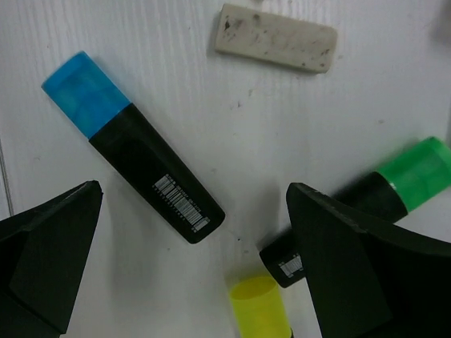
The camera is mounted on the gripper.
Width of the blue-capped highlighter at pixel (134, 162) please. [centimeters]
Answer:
2.6 centimeters
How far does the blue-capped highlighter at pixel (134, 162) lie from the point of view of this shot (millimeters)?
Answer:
145 millimeters
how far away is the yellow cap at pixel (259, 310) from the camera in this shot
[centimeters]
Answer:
15.8 centimeters
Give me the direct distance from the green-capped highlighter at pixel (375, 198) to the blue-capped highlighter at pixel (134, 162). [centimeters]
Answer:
11.6 centimeters
